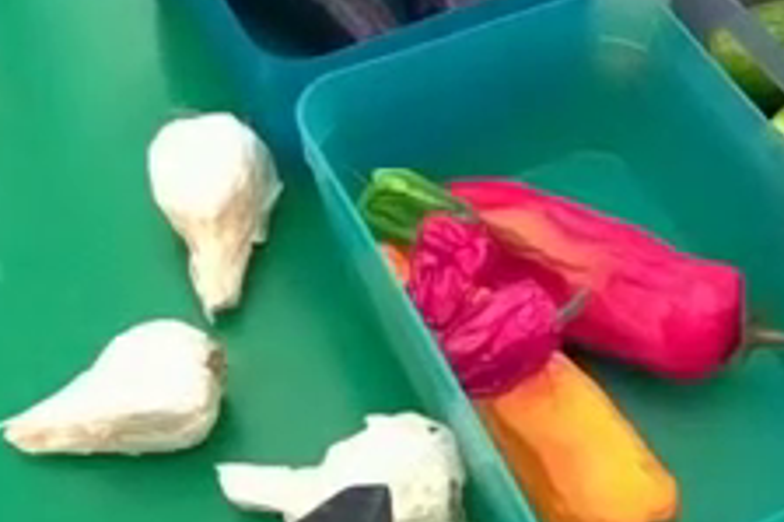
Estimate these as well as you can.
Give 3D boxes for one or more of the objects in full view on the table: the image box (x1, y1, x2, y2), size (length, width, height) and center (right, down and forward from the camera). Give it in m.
1. white garlic bulb: [147, 112, 284, 319]; [0.052, 0.039, 0.039]; [-0.062, -0.014, 0.385] m

